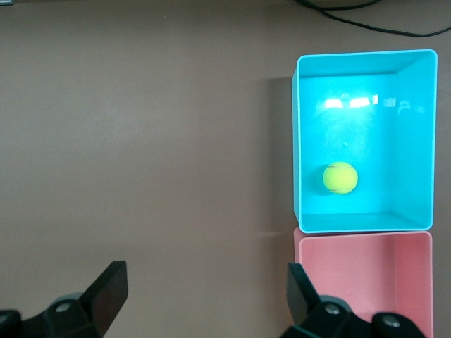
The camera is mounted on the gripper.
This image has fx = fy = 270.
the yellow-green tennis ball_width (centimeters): 6.4
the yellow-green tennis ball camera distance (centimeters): 52.8
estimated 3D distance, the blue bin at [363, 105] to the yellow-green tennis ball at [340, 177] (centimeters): 17.3
